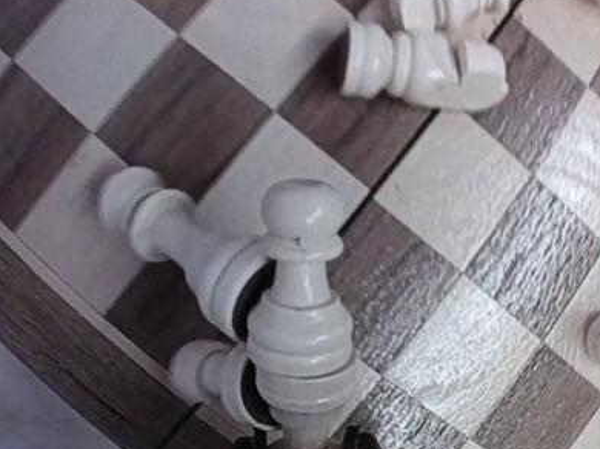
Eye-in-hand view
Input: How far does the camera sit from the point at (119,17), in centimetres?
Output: 11.9 cm from the camera.
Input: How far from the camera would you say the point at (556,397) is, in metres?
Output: It's about 0.128 m away.
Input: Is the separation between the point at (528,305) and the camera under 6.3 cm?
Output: No.
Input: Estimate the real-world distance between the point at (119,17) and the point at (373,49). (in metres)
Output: Estimated: 0.061 m.
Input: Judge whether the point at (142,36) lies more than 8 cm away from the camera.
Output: Yes.
